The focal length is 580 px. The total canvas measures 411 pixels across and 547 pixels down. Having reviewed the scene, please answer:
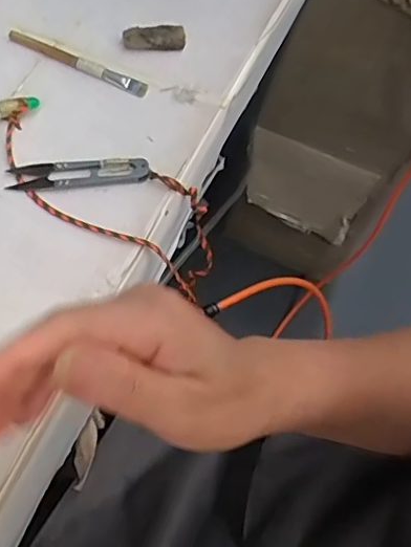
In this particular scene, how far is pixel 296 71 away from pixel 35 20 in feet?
1.586

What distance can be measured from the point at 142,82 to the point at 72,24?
3.68 inches

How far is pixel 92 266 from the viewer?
0.394 metres

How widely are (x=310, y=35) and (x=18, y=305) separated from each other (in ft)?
1.971

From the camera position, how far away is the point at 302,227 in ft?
3.472

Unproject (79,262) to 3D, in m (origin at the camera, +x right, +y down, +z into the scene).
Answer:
(-0.087, -0.008, 0.396)

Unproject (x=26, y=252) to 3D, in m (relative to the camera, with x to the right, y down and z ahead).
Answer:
(-0.124, -0.015, 0.399)

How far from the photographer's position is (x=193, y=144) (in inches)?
17.96

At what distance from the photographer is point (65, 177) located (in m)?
0.422

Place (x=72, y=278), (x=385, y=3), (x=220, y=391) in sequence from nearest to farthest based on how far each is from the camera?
(x=220, y=391) < (x=72, y=278) < (x=385, y=3)

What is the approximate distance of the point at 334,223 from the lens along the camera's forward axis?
1.031m

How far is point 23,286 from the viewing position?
0.390 metres

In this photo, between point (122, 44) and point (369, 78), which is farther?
point (369, 78)

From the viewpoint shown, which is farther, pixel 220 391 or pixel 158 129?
pixel 158 129

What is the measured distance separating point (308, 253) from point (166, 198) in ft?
2.875

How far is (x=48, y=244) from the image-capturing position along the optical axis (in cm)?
40.0

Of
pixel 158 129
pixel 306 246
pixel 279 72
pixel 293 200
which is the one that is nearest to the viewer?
pixel 158 129

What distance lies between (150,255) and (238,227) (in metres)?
0.835

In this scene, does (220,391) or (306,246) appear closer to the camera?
(220,391)

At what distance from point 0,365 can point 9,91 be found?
0.326 metres

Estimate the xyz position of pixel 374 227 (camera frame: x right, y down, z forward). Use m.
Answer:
(0.309, -0.084, 1.082)

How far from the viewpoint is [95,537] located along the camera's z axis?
47.2 cm

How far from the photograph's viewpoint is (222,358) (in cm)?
23.5
